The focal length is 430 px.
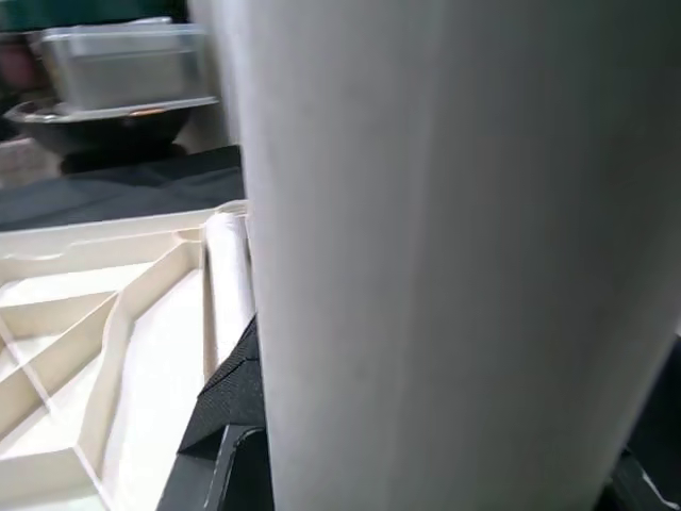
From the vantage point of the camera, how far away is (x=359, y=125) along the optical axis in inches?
1.57

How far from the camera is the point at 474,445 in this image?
2.05 inches

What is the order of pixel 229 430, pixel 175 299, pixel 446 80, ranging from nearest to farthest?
pixel 446 80 < pixel 229 430 < pixel 175 299

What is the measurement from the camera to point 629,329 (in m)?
0.05

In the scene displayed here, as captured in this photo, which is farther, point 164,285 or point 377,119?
point 164,285

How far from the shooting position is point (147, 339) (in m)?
0.34

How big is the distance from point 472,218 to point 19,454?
29.6 cm

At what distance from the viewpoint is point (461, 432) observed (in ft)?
0.17

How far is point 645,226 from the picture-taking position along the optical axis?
1.71 inches

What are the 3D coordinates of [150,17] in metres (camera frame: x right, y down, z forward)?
(-0.342, -0.421, 0.761)

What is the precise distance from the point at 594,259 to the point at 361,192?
2.5cm

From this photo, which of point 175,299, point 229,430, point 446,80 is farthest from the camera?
point 175,299

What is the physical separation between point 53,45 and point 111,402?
67.0 cm

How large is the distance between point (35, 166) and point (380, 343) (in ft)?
3.65

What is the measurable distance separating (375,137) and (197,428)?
0.05 metres

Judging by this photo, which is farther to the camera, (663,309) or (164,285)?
(164,285)

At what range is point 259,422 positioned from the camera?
66mm

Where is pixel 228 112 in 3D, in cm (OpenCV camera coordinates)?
(-22.0, -27.3, 82.8)

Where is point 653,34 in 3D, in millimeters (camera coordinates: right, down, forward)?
(27, -19, 37)

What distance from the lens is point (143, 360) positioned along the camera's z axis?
1.063 feet

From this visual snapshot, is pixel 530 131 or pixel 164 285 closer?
pixel 530 131

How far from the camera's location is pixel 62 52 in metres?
0.69

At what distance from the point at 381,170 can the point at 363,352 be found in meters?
0.02
